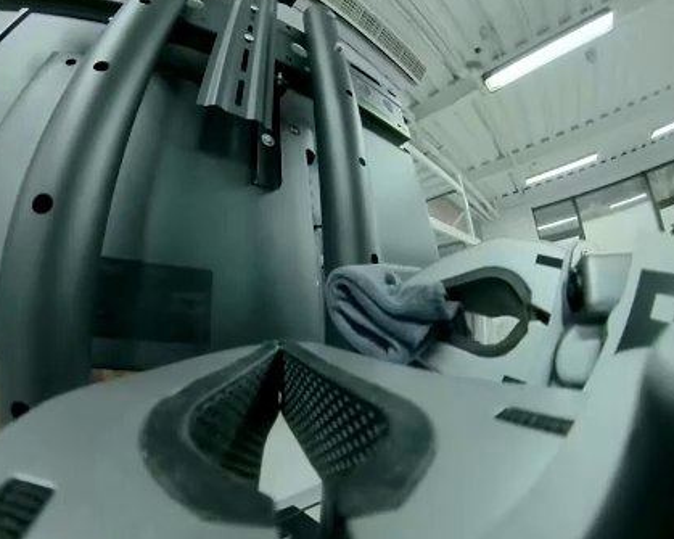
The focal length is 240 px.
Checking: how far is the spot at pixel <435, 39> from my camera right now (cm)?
It's 135.4 cm away.
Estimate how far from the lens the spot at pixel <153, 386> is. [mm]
Looks like 66 mm.
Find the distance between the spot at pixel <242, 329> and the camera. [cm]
The camera is 19.3 cm from the spot at pixel <242, 329>.
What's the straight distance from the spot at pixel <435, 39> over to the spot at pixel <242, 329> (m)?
Roughly 2.273 m.
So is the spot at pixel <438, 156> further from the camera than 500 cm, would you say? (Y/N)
N.
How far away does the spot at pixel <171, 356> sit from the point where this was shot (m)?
About 0.153 m.
